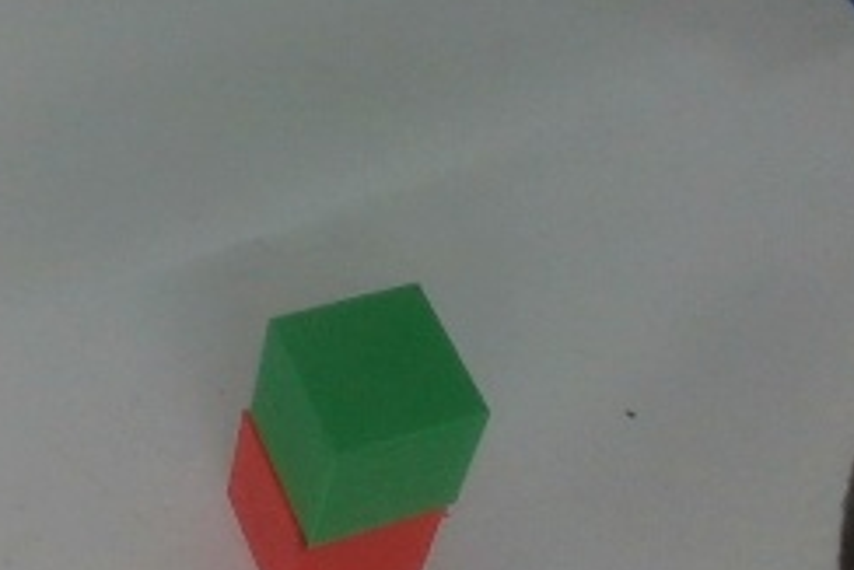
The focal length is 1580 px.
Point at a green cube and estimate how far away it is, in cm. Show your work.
Position in the image: (369, 410)
Opposite edges: (336, 301), (401, 518)
Size in the image = sqrt((401 - 336)^2 + (518 - 301)^2) = 227 px
Physical size ≈ 7.0 cm
Distance from the camera = focal length * physical size / size in the image = 1580 * 7.0 / 227 = 48.7 cm
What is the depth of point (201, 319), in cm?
60.0
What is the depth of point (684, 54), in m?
0.74
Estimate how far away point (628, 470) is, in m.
0.58
